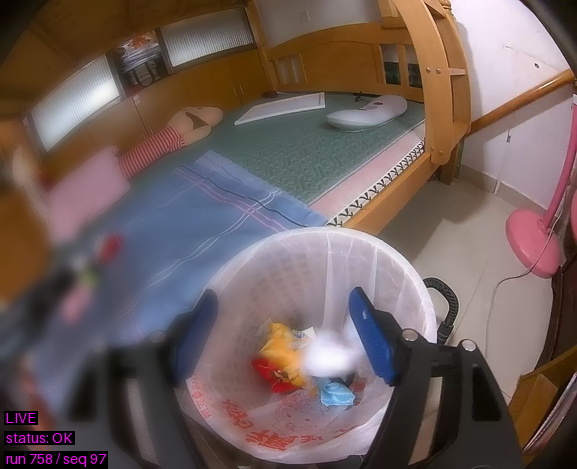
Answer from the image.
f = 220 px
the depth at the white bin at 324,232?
approximately 0.288 meters
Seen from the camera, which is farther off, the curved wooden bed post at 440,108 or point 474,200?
point 474,200
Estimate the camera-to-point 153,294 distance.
approximately 0.351 meters
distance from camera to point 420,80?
approximately 0.721 meters
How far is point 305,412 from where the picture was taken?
approximately 0.233 meters
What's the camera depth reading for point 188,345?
approximately 0.074 meters
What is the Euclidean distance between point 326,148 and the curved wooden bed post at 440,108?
approximately 0.365 meters
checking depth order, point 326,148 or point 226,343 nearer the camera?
point 226,343
